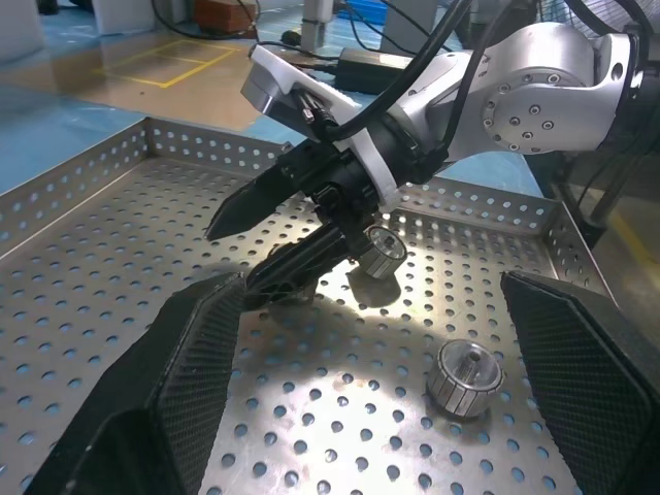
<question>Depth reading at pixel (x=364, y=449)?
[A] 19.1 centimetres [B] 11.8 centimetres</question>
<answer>A</answer>
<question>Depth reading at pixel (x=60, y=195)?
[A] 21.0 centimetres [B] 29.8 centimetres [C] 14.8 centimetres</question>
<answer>B</answer>
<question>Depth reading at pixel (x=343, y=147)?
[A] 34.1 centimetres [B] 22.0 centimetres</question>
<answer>B</answer>
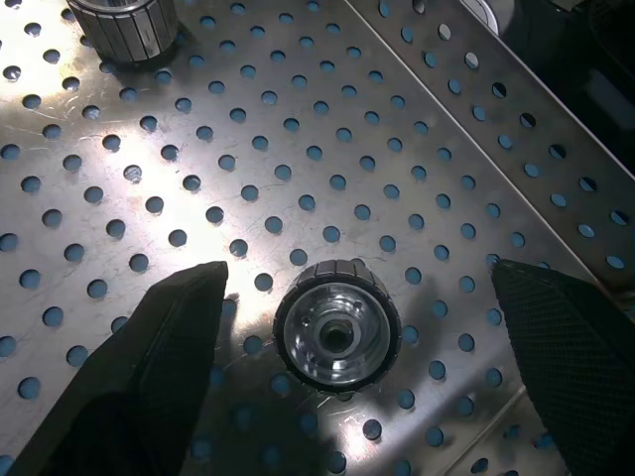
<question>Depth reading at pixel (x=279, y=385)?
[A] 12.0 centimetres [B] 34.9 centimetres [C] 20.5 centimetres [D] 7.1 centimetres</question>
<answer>A</answer>
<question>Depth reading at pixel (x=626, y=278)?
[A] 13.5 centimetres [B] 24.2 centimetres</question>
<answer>A</answer>
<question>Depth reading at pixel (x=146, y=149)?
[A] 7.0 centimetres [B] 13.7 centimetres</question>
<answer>B</answer>
